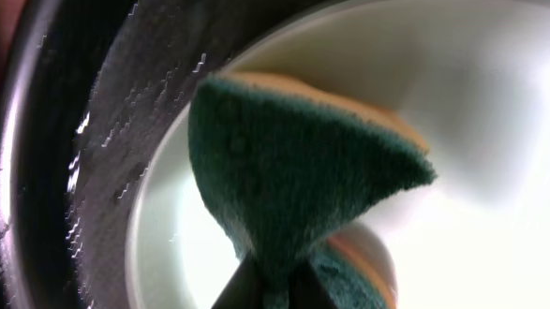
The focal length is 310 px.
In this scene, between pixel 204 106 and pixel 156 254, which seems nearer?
pixel 204 106

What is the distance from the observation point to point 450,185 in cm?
10.3

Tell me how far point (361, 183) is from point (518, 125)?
0.058m

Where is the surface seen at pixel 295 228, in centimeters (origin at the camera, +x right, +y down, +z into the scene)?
(0.6, 2.0, 8.1)

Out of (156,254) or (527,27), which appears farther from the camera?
(156,254)

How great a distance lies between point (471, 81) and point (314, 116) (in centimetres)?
5.4

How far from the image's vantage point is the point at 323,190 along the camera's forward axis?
81 millimetres

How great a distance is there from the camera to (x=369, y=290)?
108 mm

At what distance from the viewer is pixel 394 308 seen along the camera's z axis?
0.377ft

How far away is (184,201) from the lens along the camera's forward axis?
112mm

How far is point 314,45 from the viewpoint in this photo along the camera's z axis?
0.092 m

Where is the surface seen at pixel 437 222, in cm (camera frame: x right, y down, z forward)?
(5.7, 2.4, 10.6)

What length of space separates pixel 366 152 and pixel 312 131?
15mm

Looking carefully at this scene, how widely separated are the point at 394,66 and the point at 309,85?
2.7 cm

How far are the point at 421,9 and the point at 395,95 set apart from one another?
0.025 m

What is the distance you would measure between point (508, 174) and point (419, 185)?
0.029 m

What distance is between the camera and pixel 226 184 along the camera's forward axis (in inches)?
3.32

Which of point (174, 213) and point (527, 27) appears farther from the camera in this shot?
point (174, 213)

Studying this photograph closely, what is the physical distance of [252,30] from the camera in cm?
9.3

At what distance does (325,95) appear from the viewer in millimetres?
89

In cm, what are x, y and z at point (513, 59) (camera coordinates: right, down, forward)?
(7.1, -2.8, 8.9)
